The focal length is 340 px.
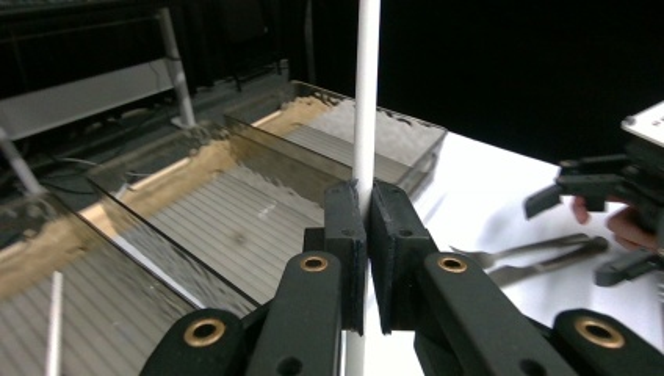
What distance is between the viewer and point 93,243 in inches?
12.72

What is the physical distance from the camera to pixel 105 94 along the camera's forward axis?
1511mm

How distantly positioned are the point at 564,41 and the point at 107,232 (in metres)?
0.834

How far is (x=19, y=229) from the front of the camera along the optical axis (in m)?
0.306

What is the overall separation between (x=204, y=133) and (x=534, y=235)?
0.422m

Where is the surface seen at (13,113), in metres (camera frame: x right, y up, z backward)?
(-1.221, 0.287, -1.293)

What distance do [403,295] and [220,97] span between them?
2.413m

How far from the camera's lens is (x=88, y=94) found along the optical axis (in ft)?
4.785

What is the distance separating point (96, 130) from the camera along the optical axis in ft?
5.941

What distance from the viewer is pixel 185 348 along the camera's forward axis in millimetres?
52

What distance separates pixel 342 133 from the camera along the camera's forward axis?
0.545 metres

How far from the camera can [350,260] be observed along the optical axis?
7.8cm

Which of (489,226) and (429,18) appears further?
(429,18)

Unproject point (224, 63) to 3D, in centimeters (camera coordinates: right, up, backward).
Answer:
(-75.7, 88.0, -238.5)

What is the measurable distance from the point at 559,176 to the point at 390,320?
338mm

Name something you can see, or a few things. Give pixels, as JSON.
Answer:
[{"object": "stick", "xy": [364, 118]}]

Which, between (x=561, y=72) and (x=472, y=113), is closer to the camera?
(x=561, y=72)
